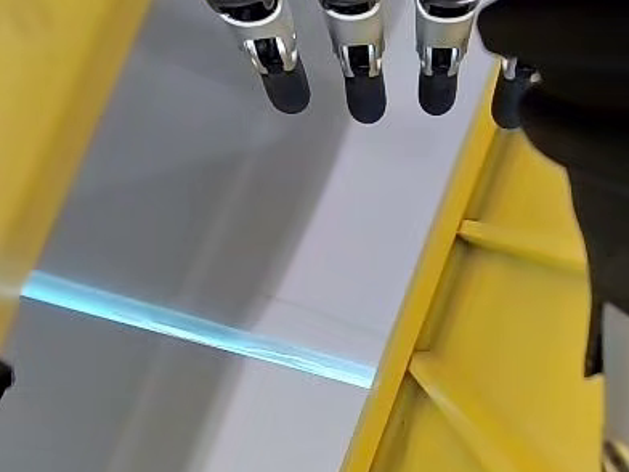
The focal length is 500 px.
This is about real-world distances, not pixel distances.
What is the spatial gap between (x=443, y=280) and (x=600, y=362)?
0.427 meters

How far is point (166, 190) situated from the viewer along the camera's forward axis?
2.495ft

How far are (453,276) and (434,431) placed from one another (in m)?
0.144

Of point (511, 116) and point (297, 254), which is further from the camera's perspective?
point (297, 254)

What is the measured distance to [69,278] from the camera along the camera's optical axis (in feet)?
2.489

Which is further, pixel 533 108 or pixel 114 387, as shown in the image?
pixel 114 387

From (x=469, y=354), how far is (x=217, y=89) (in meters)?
0.524

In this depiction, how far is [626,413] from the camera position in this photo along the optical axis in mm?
68

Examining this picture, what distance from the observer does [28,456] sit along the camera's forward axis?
30.67 inches

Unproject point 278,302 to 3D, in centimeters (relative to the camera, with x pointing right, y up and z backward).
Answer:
(-5.4, -10.4, -81.0)

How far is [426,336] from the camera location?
49.5 cm

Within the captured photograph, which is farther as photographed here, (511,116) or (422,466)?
(422,466)

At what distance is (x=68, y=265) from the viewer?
756 millimetres

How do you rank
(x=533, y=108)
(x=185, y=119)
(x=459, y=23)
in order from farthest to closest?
1. (x=185, y=119)
2. (x=459, y=23)
3. (x=533, y=108)

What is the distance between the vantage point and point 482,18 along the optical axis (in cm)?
6.5

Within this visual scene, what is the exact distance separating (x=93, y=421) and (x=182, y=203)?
0.338m

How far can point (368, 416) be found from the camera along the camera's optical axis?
0.504m

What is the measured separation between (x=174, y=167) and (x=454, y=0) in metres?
0.670

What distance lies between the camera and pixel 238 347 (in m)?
0.810

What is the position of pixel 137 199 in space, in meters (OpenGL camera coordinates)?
(-0.246, 0.052, -0.757)

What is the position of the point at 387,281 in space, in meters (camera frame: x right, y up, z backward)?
(0.124, -0.077, -0.837)

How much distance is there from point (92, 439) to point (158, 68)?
53.8 centimetres

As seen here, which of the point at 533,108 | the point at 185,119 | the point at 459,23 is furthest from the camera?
the point at 185,119
